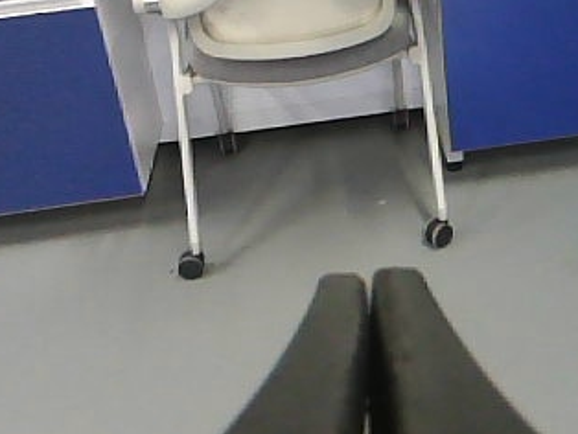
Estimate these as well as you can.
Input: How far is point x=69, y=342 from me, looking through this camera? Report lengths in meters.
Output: 1.69 meters
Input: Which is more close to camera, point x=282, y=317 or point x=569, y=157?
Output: Point x=282, y=317
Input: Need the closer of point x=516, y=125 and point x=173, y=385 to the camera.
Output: Point x=173, y=385
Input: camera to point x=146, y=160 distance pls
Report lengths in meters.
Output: 2.00 meters
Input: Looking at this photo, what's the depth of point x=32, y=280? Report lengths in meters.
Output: 1.88 meters
